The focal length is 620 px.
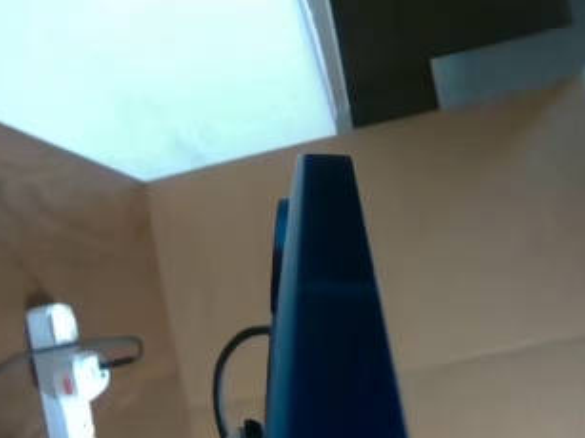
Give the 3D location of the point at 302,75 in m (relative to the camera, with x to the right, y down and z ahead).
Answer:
(0.012, -0.177, 0.777)

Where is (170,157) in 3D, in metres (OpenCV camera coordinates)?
(-0.193, -0.097, 0.991)

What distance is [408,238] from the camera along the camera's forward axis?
101.8 cm

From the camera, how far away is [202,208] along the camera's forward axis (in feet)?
3.57

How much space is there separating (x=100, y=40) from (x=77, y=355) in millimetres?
320

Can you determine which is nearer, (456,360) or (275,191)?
(456,360)

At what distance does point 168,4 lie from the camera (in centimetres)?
54.4

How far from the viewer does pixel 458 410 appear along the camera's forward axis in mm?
984

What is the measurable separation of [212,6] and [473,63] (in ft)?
2.09

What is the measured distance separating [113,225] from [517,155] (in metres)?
0.65

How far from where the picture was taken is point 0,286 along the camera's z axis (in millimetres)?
631

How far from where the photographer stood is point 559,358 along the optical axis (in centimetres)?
96.6

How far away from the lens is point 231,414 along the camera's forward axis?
1057 millimetres

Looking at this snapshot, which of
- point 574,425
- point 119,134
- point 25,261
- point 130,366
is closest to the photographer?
point 25,261

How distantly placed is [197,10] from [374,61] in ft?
1.63

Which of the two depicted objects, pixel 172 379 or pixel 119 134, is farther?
pixel 172 379

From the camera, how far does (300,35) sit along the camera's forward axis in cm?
67.2

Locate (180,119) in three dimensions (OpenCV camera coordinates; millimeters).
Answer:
(-149, -132, 832)

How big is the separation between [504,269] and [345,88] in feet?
1.26

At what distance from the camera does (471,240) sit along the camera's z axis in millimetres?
1001

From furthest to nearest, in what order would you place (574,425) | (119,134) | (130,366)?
(574,425) > (130,366) > (119,134)

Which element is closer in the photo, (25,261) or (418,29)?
(25,261)

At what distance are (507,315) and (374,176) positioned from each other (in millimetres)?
312
